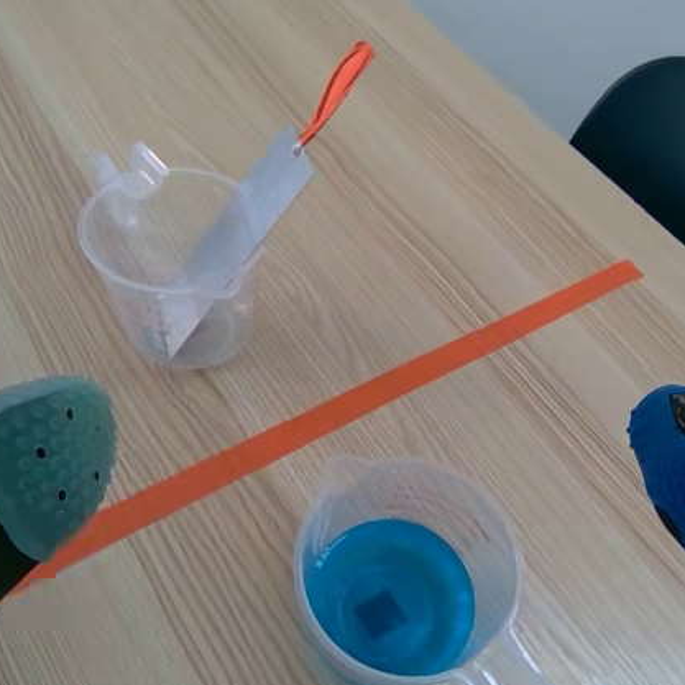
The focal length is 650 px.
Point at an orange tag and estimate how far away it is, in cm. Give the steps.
Location: (355, 58)
Opposite edges: (298, 144), (367, 44)
Span in the image = sqrt((367 - 298)**2 + (144 - 44)**2) = 121 px
Real span ~ 5.9 cm
Depth = focal length * real span / span in the image = 650 * 5.9 / 121 = 31.7 cm
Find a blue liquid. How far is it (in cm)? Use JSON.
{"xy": [388, 590], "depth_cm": 32.8}
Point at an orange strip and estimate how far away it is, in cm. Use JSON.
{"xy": [188, 485], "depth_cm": 35.1}
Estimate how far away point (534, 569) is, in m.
0.366
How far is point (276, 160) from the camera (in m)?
0.339
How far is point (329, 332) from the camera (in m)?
0.428
